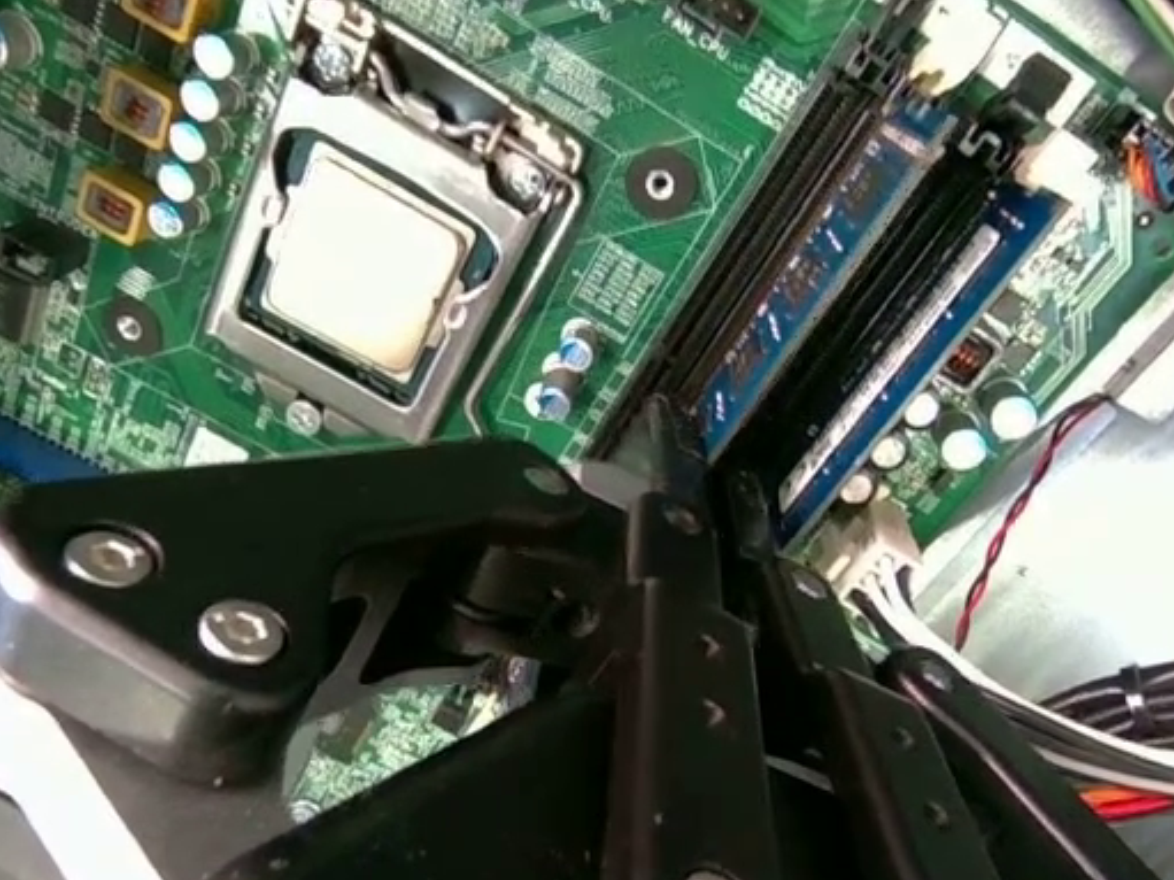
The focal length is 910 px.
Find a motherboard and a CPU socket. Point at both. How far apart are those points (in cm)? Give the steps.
Motherboard: pixel (201, 226), depth ~ 16.3 cm
CPU socket: pixel (394, 237), depth ~ 15.5 cm
Difference across the image ~ 3.7 cm
Depth difference = 16.3 - 15.5 = 0.8 cm
Straight-line distance = sqrt(difference across the image**2 + depth difference**2) = sqrt(3.7**2 + 0.8**2) = 3.8 cm
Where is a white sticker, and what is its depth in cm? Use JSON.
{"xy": [210, 446], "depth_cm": 18.7}
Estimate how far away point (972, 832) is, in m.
0.088
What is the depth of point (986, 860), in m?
0.085
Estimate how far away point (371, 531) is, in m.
0.094
